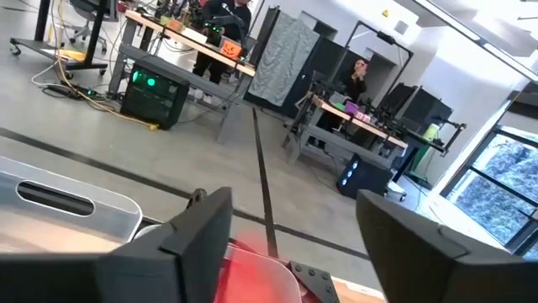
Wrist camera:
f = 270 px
The axial distance from the jaws to the red brick at (253, 271) is 10.1 cm.
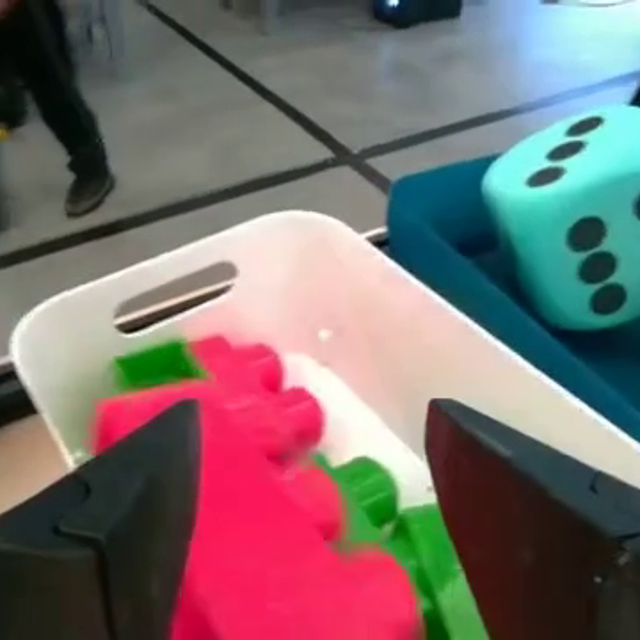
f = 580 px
The axial distance from the jaws to the red brick at (233, 472) is 4.4 cm.
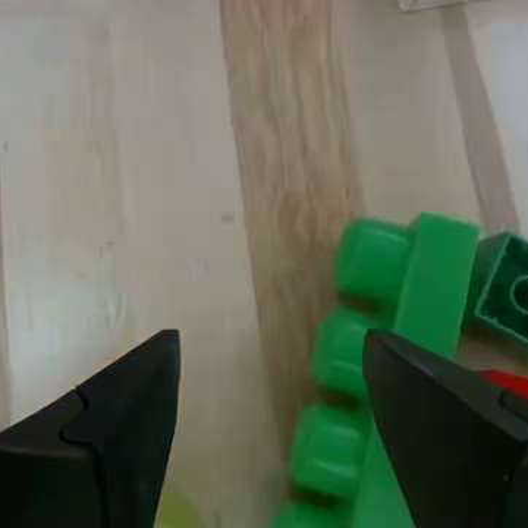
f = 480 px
The axial distance from the jaws to the long green brick at (433, 299) is 3.5 cm.
